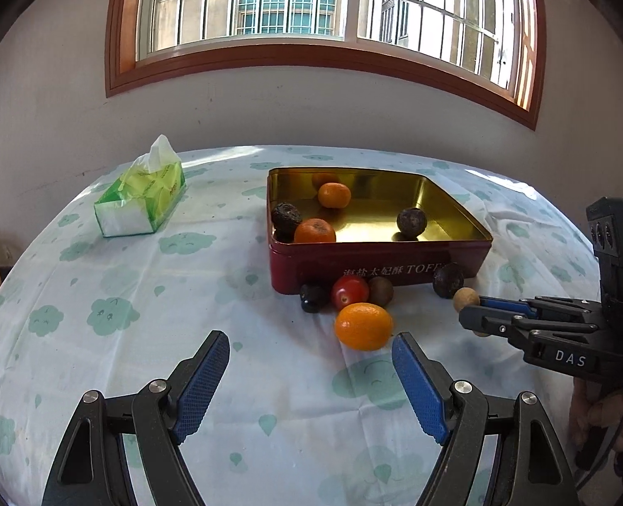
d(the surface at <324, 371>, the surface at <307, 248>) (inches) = 4
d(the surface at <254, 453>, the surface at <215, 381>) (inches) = 3
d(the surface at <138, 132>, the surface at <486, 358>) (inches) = 37
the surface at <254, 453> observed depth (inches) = 4
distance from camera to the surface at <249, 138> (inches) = 27
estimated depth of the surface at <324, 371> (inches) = 6
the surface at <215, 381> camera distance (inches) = 3
